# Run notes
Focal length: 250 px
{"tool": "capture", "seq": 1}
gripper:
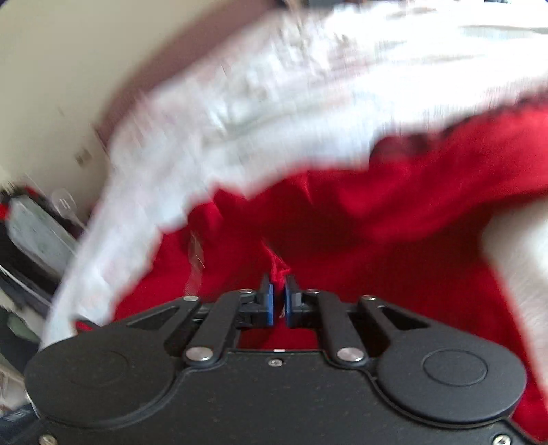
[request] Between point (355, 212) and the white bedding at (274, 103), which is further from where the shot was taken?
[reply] white bedding at (274, 103)
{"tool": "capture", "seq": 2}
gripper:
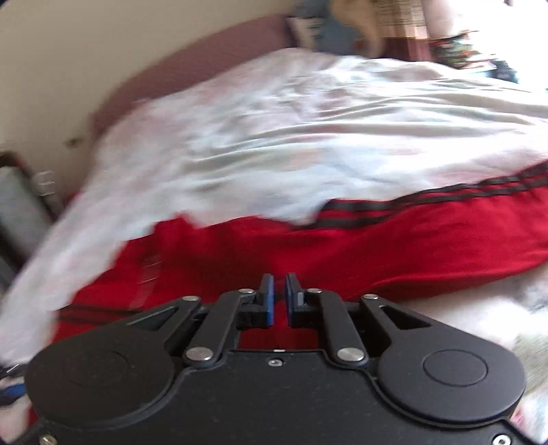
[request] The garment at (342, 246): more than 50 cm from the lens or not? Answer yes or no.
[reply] no
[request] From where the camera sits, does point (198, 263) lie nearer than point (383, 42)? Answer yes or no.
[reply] yes
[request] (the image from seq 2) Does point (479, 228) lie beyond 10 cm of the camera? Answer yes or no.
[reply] yes
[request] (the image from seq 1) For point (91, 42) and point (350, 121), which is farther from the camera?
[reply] point (91, 42)
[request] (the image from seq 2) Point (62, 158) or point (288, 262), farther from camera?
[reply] point (62, 158)
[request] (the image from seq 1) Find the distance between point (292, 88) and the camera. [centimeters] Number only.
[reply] 41.2
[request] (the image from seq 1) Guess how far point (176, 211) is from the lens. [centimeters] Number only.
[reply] 39.3
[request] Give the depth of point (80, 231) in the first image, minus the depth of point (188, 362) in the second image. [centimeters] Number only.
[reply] 167.3
